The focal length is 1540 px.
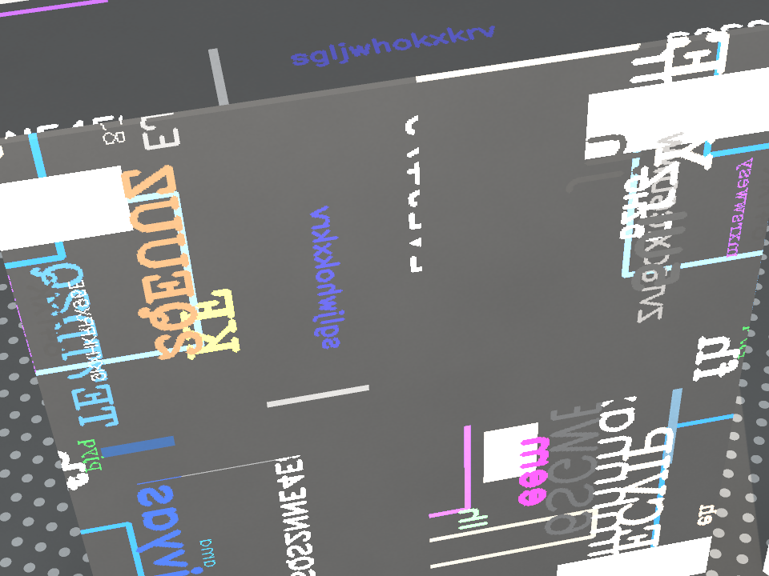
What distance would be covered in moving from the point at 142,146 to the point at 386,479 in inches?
4.70

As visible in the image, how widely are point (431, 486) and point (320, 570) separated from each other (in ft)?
0.13

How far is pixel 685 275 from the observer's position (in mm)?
346

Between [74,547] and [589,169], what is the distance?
232 mm

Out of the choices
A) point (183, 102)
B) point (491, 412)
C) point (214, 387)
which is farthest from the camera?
point (491, 412)

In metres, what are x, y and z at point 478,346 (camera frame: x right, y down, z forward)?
(0.021, 0.013, 0.348)

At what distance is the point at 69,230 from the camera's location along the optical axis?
0.30 metres

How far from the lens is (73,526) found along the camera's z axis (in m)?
0.48

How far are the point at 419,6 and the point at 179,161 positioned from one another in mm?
59

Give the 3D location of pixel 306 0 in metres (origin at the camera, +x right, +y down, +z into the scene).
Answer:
(-0.016, -0.059, 0.315)

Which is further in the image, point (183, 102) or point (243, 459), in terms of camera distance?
point (243, 459)

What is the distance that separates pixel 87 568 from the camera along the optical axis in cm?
46.7

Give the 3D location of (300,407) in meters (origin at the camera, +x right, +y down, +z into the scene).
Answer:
(-0.019, 0.027, 0.351)

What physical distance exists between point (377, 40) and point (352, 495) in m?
0.12

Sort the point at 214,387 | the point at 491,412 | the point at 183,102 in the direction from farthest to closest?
the point at 491,412 → the point at 214,387 → the point at 183,102

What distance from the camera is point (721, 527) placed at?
1.540 feet

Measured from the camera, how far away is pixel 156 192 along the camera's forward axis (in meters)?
0.30

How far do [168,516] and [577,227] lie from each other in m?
0.12

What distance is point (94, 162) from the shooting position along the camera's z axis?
293 mm

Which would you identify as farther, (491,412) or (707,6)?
(491,412)

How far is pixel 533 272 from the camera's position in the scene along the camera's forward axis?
0.34 metres

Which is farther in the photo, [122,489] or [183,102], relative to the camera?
[122,489]

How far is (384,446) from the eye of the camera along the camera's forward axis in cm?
36.6
